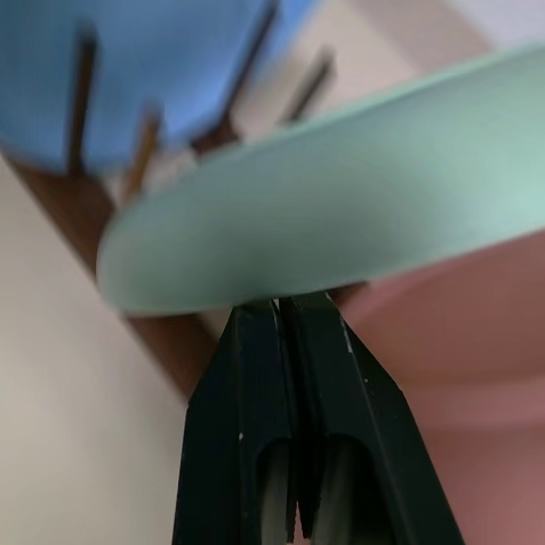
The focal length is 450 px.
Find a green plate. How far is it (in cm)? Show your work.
Location: (478, 157)
Endpoints: (337, 114), (386, 273)
Span in the image = √((386 − 337)² + (273 − 114)²) = 166 px
Physical span ≈ 2.6 cm
Depth = focal length × physical span ÷ span in the image = 450 × 2.6 ÷ 166 = 7.0 cm
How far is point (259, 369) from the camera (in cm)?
6.5
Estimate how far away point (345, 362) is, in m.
0.07
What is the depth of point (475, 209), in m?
0.07
